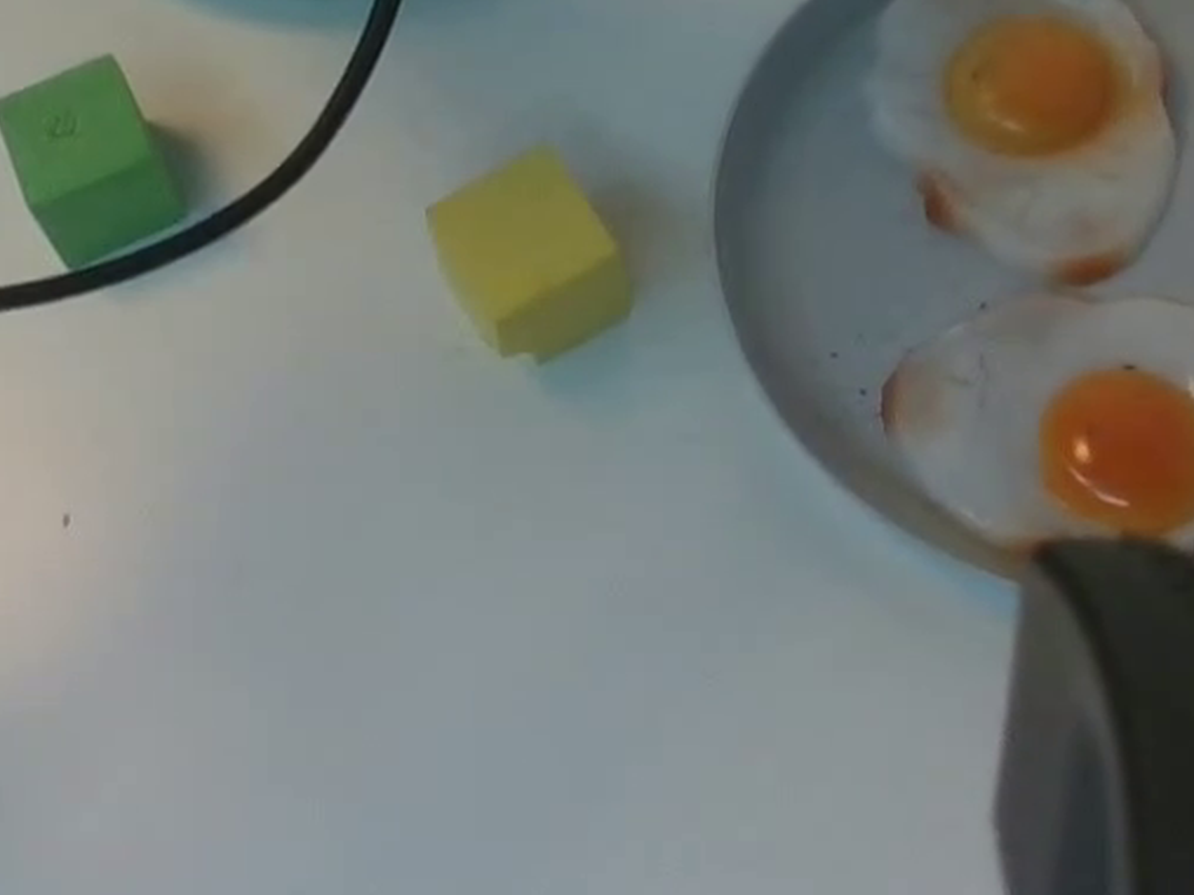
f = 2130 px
Which way should a wrist camera swing, right or left, to re-center its view from the green cube at pixel x=83, y=149 to the fried egg at pixel x=1023, y=125? -> right
Hooking the fried egg at pixel x=1023, y=125 and towing it leftward across the picture would take it which way, away from the centre or toward the centre? -> toward the centre
